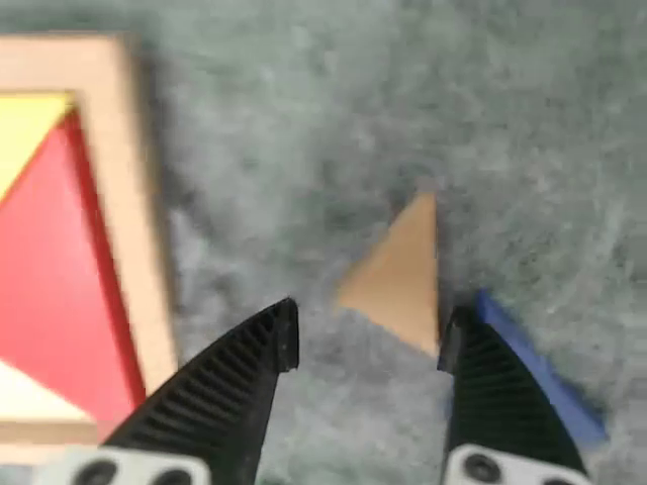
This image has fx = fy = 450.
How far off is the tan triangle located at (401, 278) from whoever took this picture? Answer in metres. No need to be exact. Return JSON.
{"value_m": 0.11}
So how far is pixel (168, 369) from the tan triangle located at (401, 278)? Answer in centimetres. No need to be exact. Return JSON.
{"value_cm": 7}
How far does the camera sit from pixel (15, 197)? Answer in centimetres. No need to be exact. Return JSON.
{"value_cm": 10}
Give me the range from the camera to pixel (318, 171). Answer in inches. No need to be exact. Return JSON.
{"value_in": 4}
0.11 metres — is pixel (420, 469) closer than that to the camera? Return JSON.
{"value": false}
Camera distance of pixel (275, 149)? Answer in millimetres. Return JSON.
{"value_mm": 107}
